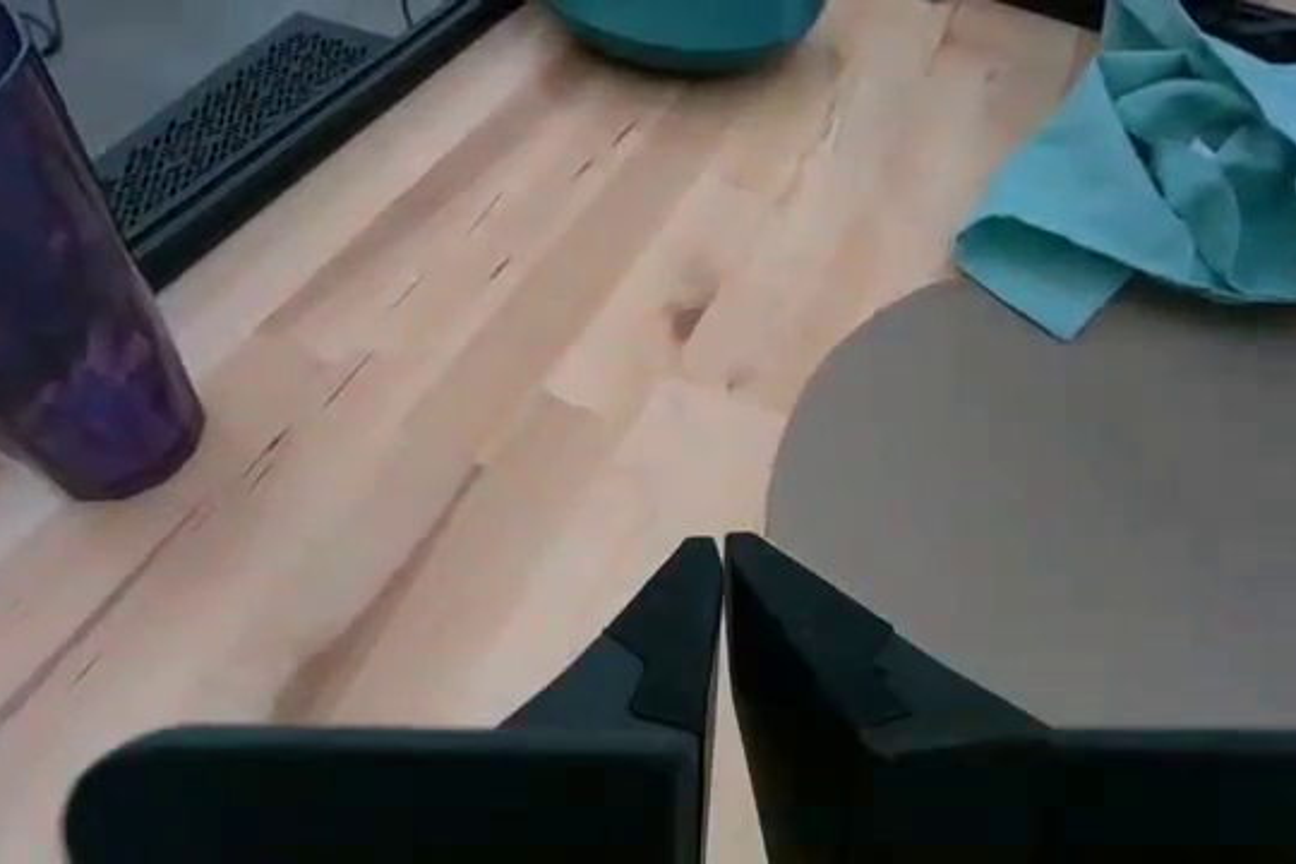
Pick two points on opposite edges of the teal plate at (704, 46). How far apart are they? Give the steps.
Physical size ≈ 14.2 cm
Edge pixels: (577, 37), (802, 37)
Size in the image = 802 - 577 = 225 px
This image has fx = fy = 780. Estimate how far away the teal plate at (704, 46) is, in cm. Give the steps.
Distance = focal length * physical size / size in the image = 780 * 14.2 / 225 = 49.2 cm
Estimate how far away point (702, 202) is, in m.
0.429
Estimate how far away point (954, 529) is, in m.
0.324
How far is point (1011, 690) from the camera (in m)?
0.287
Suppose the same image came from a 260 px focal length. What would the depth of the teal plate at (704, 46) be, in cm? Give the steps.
Distance = focal length * physical size / size in the image = 260 * 14.2 / 225 = 16.4 cm
